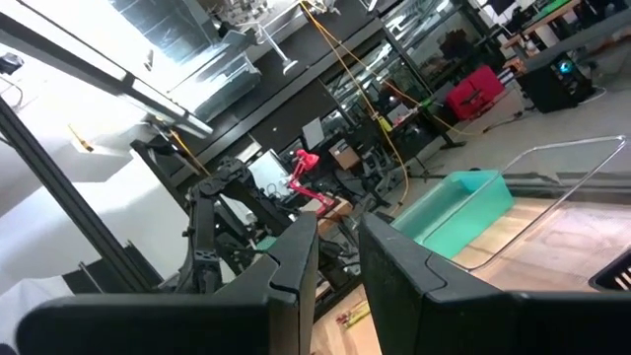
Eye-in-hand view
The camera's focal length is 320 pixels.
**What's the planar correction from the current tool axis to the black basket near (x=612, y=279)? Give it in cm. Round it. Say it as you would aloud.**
Twenty-five centimetres to the right, twelve centimetres down.

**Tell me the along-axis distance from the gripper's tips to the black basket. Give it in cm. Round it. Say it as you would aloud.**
Thirteen centimetres.

